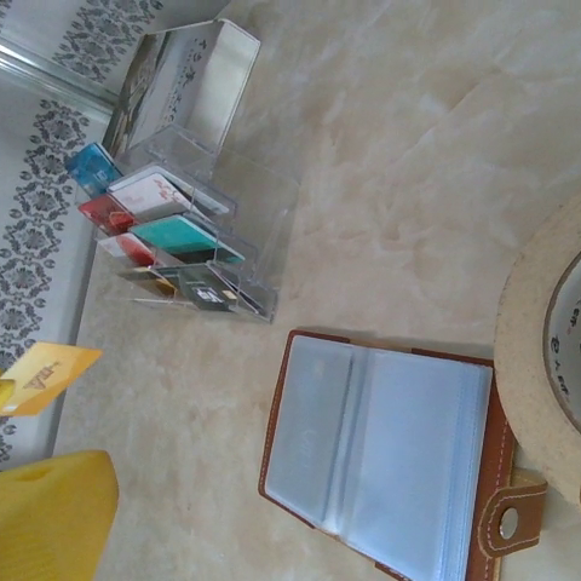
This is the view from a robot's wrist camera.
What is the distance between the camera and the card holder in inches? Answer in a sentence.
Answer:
In this image, the depth of the card holder is roughly 8.8 in.
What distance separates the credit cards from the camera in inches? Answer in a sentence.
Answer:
The range from the camera to the credit cards is 12.9 in.
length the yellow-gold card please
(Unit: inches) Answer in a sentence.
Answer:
The real-world length of the yellow-gold card comes to approximately 2.7 in.
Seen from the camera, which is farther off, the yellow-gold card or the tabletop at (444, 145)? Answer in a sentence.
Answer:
Ranking the yellow-gold card and the tabletop by depth, the farther comes out as the yellow-gold card.
